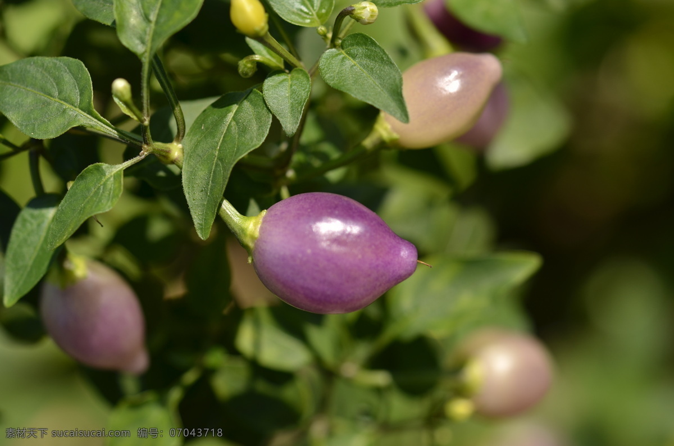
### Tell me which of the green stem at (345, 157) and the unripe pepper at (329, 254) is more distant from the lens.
green stem

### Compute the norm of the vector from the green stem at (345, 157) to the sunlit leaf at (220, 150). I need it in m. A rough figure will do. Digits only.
0.03

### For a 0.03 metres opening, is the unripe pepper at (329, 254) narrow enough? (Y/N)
Y.

